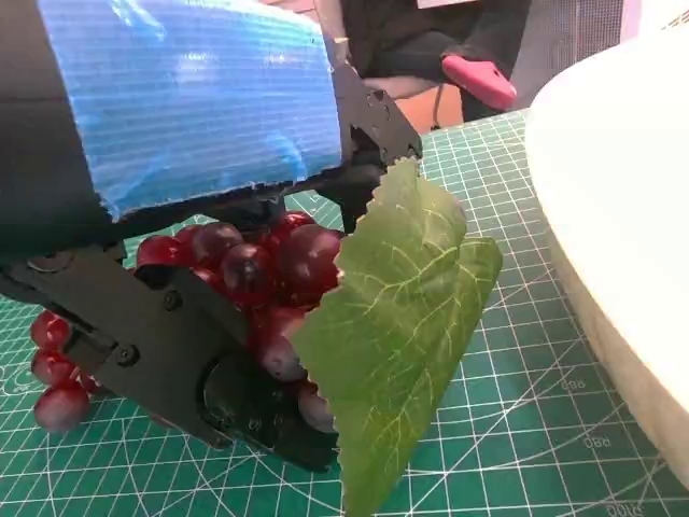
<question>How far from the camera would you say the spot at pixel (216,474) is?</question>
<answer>169 mm</answer>
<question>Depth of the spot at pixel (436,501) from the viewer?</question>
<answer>141 mm</answer>
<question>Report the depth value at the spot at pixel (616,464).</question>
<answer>136 mm</answer>
